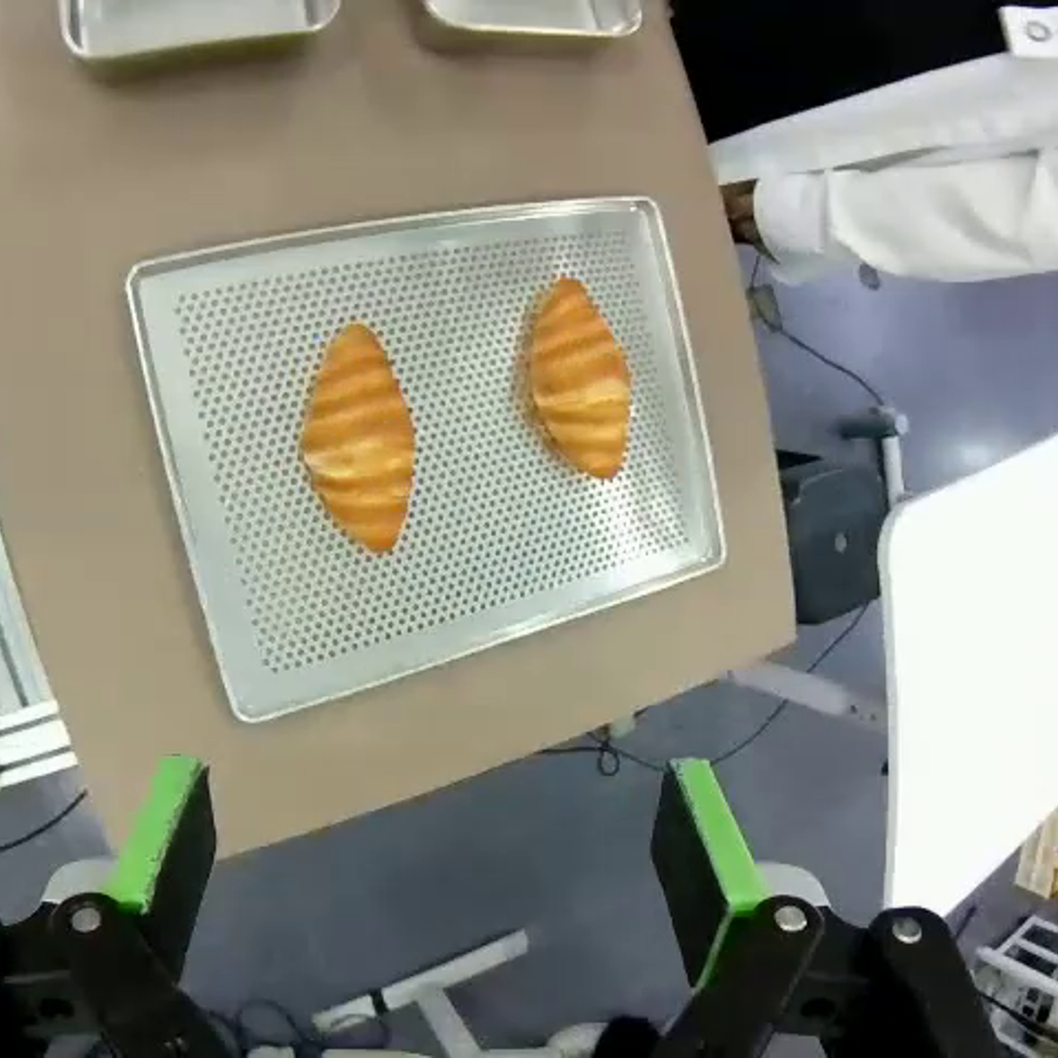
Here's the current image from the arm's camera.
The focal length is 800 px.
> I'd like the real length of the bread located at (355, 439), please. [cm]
About 14.0 cm.
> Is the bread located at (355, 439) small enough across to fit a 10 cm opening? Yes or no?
Yes
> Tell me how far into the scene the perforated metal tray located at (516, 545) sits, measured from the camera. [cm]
It's about 57.8 cm away.
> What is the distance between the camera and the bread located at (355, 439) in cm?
Around 48.7 cm.
